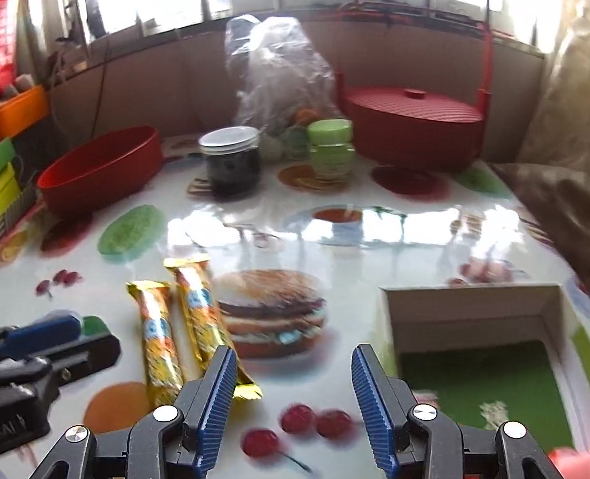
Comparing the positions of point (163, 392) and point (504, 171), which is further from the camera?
point (504, 171)

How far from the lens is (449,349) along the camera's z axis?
0.581 ft

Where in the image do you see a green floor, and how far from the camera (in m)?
(476, 368), 0.163 m

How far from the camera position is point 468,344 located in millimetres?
178

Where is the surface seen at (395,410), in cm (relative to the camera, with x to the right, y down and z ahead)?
(2.8, 4.7, 7.4)

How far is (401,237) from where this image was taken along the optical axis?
274 mm

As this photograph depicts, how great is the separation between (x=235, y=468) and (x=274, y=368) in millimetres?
67

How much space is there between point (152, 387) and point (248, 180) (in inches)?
10.48

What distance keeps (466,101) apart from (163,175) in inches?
22.86

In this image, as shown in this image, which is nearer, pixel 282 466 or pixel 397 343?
pixel 282 466

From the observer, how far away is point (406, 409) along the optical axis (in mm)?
74

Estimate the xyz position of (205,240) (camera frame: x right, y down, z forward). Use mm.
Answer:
(-85, 0, 290)

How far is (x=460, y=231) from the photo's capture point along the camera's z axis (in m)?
0.277

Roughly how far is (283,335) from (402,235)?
148 millimetres

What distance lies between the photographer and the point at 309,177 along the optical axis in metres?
0.374

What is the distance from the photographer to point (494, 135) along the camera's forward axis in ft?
1.825

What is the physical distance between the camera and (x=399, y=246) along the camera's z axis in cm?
26.5
